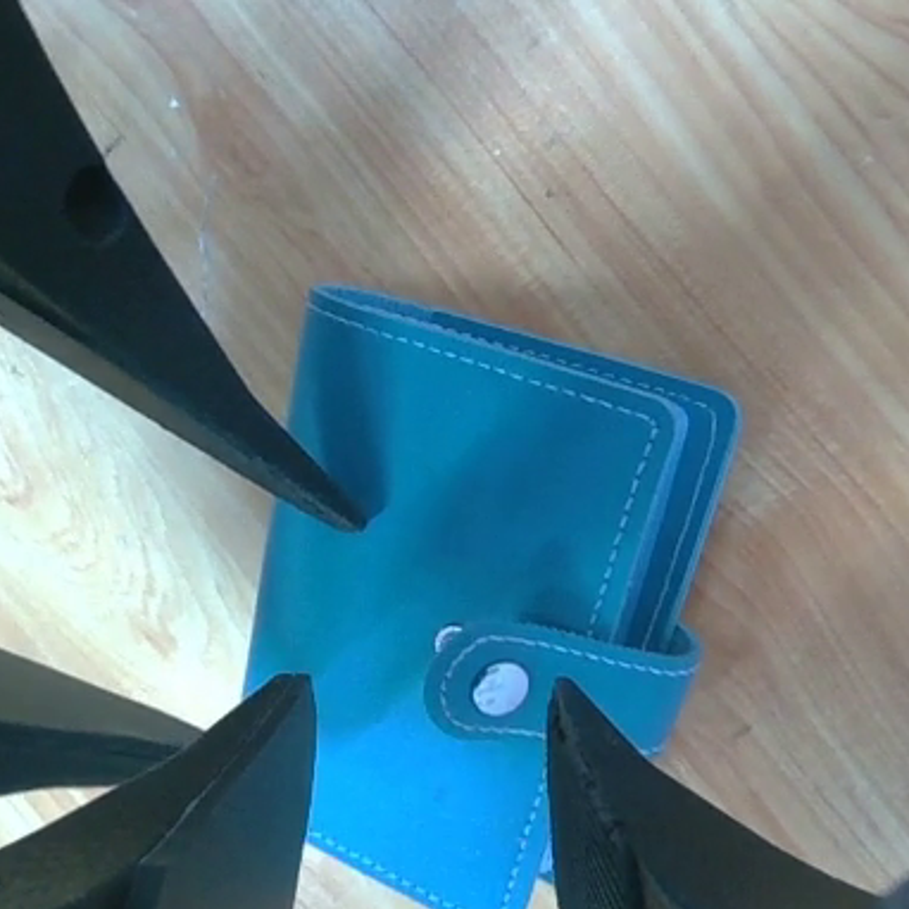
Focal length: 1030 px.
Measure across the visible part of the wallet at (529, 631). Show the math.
Physical size ~ 8.3 cm
Edge pixels: (262, 586), (701, 660)
Size in the image = sqrt((701 - 262)**2 + (660 - 586)**2) = 445 px
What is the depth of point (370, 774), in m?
0.193
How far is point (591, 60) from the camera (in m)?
0.168
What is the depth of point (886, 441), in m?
0.168
